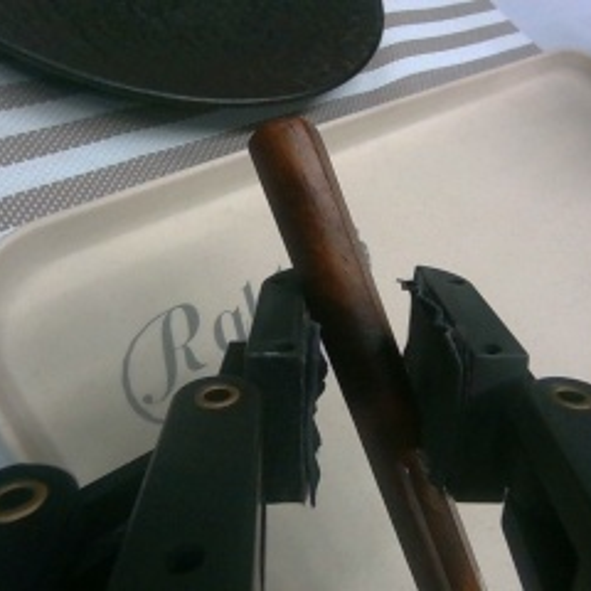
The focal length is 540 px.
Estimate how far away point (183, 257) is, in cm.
16.9
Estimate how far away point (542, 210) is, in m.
0.251
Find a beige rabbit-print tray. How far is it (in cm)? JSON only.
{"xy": [525, 180], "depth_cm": 25.8}
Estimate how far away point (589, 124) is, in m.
0.311
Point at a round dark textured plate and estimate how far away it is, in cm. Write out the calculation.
Location: (213, 52)
Edges: (3, 51), (373, 51)
Size in pixels = 373 - 3 = 370 px
True size ~ 14.1 cm
Depth = focal length * true size / size in pixels = 540 * 14.1 / 370 = 20.6 cm
